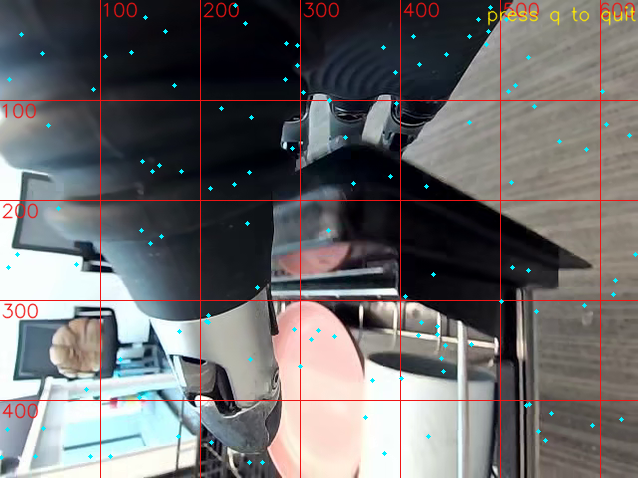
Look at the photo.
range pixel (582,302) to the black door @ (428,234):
63.5 cm
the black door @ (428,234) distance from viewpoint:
11.8 cm
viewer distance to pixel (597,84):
54.5 cm
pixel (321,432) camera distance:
32.9 cm
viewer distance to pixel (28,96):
4.6 cm
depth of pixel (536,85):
62.0 cm
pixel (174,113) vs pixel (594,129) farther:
Pixel (594,129)
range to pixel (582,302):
54.8 cm
